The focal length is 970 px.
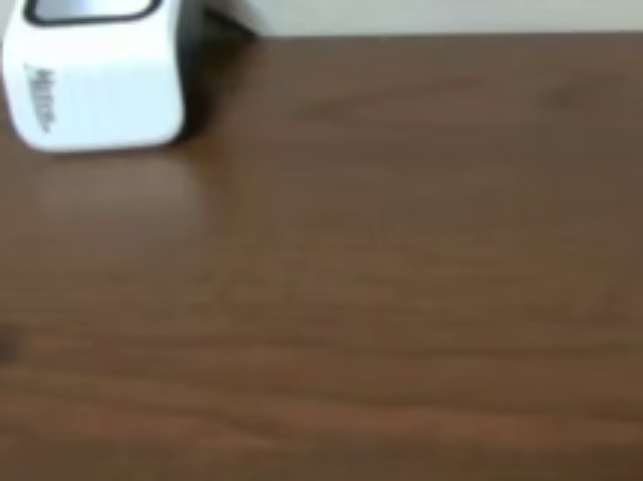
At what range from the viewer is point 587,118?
487 millimetres

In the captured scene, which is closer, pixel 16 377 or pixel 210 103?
pixel 16 377

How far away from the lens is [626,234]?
1.319ft

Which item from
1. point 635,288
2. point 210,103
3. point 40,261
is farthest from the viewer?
point 210,103

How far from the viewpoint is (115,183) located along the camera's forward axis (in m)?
0.492

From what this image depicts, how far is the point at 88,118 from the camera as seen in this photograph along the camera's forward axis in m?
0.501

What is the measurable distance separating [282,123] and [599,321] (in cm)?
22.7

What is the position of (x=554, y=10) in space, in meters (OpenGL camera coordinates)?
(0.141, 0.139, -0.568)

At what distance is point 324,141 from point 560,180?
0.417ft

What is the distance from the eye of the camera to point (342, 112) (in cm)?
52.6

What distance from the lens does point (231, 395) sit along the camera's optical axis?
0.356 meters

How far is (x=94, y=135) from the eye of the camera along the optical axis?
1.661 ft

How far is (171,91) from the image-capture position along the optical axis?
490 mm

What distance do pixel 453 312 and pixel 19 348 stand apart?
168 millimetres

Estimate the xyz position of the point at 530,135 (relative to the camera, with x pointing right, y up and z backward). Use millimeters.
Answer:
(106, 53, -480)

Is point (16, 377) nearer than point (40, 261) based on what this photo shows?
Yes

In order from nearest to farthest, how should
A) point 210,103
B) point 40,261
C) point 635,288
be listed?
1. point 635,288
2. point 40,261
3. point 210,103

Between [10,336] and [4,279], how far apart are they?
0.139 ft

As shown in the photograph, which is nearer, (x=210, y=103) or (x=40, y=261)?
(x=40, y=261)

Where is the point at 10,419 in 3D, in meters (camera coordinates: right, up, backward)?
(-0.107, -0.062, -0.363)

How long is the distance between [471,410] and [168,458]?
0.333ft

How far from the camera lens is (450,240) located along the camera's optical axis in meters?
0.416

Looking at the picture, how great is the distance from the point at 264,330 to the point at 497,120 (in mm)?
188
